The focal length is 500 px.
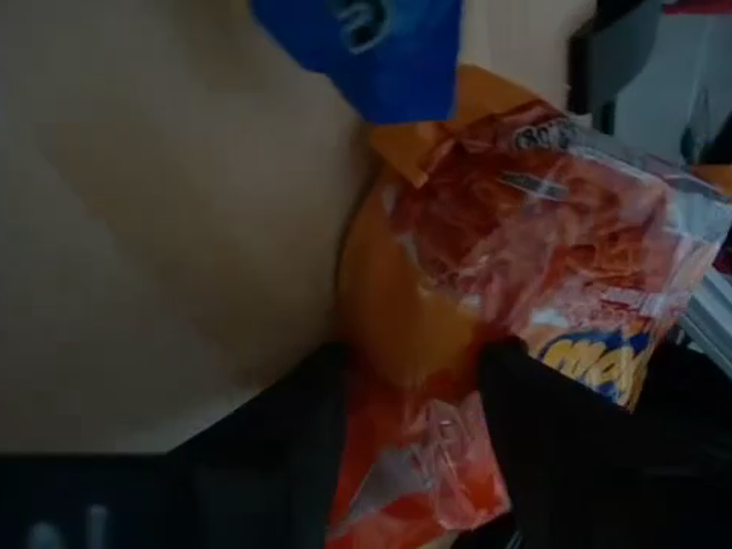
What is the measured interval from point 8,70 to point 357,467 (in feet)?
0.291

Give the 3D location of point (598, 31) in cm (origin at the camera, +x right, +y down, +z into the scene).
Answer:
(7.3, -7.6, 15.2)

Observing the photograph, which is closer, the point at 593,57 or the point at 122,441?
the point at 122,441

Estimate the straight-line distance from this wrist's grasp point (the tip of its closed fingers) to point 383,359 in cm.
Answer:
1.2

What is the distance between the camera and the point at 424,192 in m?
0.098

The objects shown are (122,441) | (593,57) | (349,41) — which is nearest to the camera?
(349,41)

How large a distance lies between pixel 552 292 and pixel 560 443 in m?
0.041

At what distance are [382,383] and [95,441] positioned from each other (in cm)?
5.2

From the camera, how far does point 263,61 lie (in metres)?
0.081

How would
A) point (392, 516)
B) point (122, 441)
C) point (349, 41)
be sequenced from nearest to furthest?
point (349, 41)
point (122, 441)
point (392, 516)

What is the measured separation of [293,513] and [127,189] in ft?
0.164

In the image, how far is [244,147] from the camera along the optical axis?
0.083 metres

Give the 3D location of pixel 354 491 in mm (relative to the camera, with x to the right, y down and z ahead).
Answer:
(-2, 46, 104)

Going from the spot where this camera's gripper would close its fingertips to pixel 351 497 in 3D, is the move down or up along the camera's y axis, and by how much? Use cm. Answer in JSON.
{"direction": "down", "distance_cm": 2.7}

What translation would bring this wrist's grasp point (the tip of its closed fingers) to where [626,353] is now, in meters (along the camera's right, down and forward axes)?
(0.053, 0.000, 0.013)

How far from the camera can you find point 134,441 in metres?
0.085

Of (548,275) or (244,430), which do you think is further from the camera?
(548,275)

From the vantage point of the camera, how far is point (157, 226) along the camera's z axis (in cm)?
7.6

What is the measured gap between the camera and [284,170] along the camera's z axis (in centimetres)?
9.0

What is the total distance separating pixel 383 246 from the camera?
10.0 cm

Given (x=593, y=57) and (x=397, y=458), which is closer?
(x=397, y=458)

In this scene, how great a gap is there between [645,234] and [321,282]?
0.074 m

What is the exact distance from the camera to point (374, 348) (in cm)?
10.2

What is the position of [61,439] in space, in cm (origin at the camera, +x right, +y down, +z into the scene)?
(-4.7, 2.5, 7.6)

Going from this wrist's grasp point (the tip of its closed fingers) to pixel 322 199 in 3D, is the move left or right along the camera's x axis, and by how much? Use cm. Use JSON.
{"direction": "left", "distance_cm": 2.1}

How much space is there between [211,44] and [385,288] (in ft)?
0.172

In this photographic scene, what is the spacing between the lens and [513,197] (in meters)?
0.094
